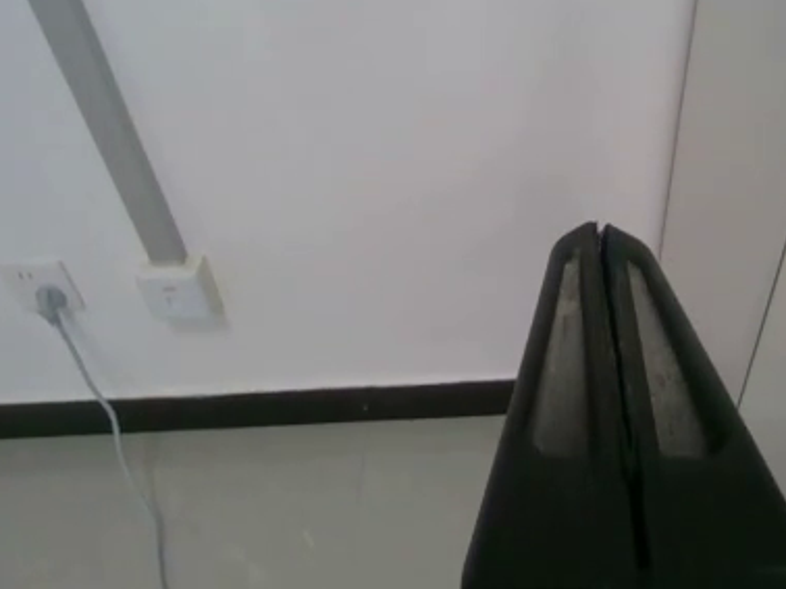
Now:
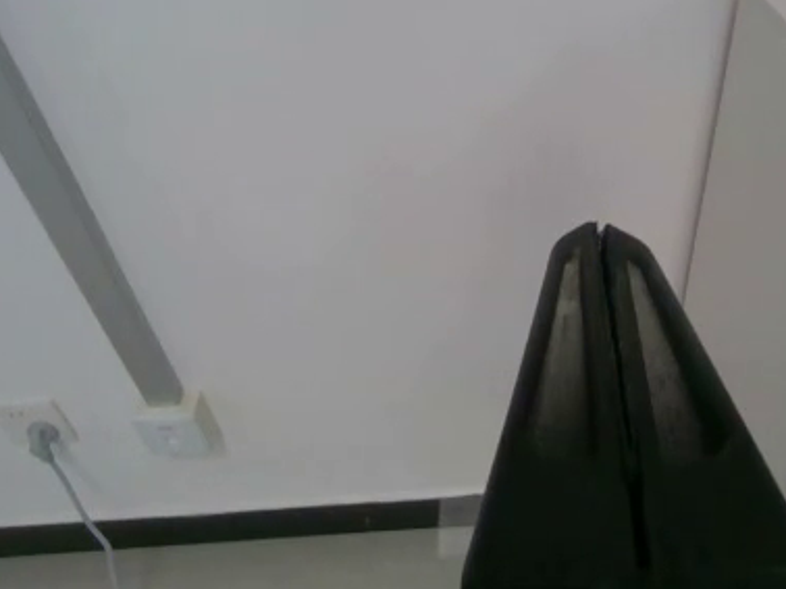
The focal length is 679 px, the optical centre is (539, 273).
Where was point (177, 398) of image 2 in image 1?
[181, 258]
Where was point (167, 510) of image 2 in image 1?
[170, 392]
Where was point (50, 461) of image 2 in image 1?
[58, 324]
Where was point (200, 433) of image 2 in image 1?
[202, 296]
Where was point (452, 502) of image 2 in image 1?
[447, 389]
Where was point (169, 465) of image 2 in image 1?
[173, 338]
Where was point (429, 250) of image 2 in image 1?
[425, 95]
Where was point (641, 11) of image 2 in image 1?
out of view
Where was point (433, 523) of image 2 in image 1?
[429, 413]
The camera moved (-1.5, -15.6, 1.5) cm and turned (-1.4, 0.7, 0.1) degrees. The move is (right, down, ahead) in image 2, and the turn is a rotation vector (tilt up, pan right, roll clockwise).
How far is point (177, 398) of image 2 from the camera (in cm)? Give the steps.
Match in image 1: (181, 258)
Lens distortion: small
Without the rotation = (181, 258) rotated by (1.4, -0.7, -0.1) degrees = (170, 242)
Parallax in y = 242 − 398 = -156 px
Pixels from centre = 242 − 273 = -31 px
Depth = (focal length × move down − pixels from centre × move ahead) / parallax = (679 × (-15.6) − (-31) × 1.5) / (-156) = (-10592.4 − (-46.5)) / (-156) = -10545.9 / (-156) = 67.6 cm
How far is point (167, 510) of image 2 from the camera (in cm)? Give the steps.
Match in image 1: (170, 392)
Lens distortion: small
Without the rotation = (170, 392) rotated by (1.4, -0.7, -0.1) degrees = (161, 376)
Parallax in y = 376 − 510 = -134 px
Pixels from centre = 376 − 273 = 103 px
Depth = (focal length × move down − pixels from centre × move ahead) / parallax = (679 × (-15.6) − 103 × 1.5) / (-134) = (-10592.4 − 154.5) / (-134) = -10746.9 / (-134) = 80.2 cm
